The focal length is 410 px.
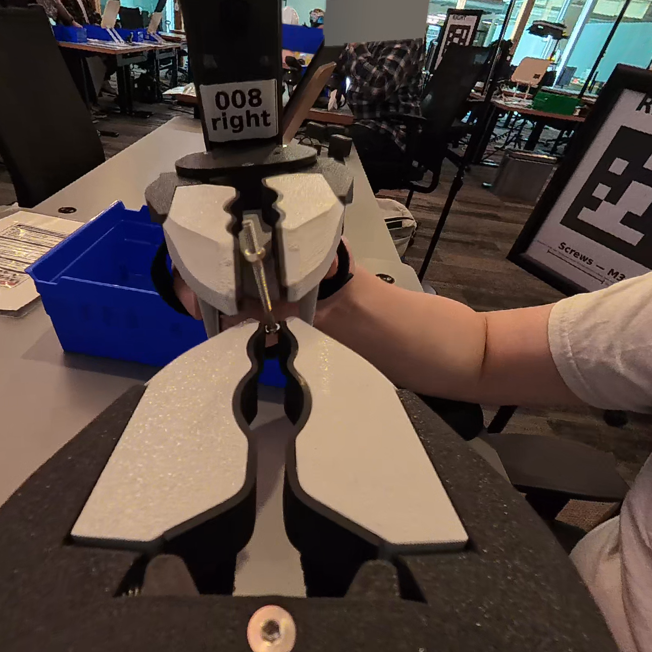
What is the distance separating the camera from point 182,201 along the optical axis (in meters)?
0.163

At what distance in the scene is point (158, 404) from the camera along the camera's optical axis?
0.279ft

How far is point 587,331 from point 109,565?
0.416 meters

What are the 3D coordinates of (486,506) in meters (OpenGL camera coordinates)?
(0.027, -0.031, -0.072)

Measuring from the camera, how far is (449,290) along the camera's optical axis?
2391mm

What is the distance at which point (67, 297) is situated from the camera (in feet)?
1.195

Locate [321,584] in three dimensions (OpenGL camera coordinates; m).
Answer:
(-0.005, -0.184, -0.282)

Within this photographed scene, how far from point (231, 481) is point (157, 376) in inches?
1.47

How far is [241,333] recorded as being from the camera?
0.374 ft

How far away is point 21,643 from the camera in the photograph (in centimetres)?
4.4

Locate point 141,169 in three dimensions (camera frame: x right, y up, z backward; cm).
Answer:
(-51.1, 42.7, -107.9)

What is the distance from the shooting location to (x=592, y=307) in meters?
0.386

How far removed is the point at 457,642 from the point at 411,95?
86.33 inches

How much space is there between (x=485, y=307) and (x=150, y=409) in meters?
2.375

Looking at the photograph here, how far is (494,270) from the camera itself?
2709mm

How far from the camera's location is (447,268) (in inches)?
102.99
